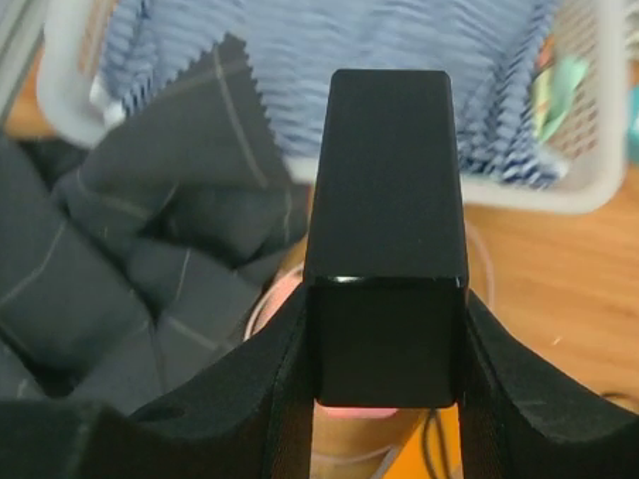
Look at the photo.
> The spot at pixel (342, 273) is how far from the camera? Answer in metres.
Estimated at 0.111 metres.
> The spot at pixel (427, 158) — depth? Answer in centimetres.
I'd say 13.0 centimetres.
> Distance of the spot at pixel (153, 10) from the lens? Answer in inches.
Its depth is about 16.1 inches.
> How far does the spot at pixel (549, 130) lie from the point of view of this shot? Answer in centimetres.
40.7 centimetres, roughly.
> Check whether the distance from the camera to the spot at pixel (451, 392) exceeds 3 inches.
Yes
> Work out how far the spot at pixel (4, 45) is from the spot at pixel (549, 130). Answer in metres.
Somewhere around 0.412 metres.
